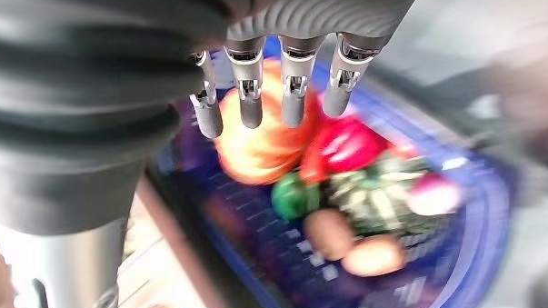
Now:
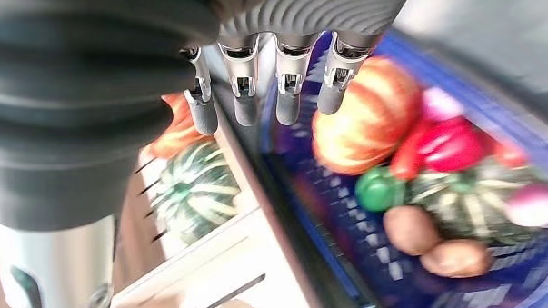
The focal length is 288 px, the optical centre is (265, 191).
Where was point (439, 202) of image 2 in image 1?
[350, 201]
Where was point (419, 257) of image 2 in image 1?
[341, 260]
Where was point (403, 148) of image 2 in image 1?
[310, 151]
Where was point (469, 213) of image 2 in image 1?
[378, 209]
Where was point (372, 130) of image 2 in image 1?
[275, 135]
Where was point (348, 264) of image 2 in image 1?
[271, 284]
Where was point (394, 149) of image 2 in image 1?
[301, 153]
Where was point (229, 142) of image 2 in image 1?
hidden
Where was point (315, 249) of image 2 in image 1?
[235, 273]
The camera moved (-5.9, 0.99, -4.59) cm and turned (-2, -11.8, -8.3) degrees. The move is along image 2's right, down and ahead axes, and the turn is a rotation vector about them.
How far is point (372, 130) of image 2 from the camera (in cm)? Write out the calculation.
In image 1: (275, 135)
Lens distortion: small
With the camera's turn undone = (275, 135) rotated by (2, 11.8, 8.3) degrees = (345, 129)
Shift in x = 345 - 372 = -27 px
Pixels from centre = 345 - 265 = 80 px
Depth = (focal length * move right - pixels from centre * move ahead) / shift = (288 * (-5.9) - 80 * (-4.59)) / (-27) = (-1699.2 - (-367.2)) / (-27) = -1332 / (-27) = 49.3 cm
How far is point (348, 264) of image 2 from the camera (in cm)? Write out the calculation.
In image 1: (271, 284)
Lens distortion: small
With the camera's turn undone = (271, 284) rotated by (2, 11.8, 8.3) degrees = (318, 279)
Shift in x = 318 - 348 = -30 px
Pixels from centre = 318 - 265 = 53 px
Depth = (focal length * move right - pixels from centre * move ahead) / shift = (288 * (-5.9) - 53 * (-4.59)) / (-30) = (-1699.2 - (-243.27)) / (-30) = -1455.93 / (-30) = 48.5 cm
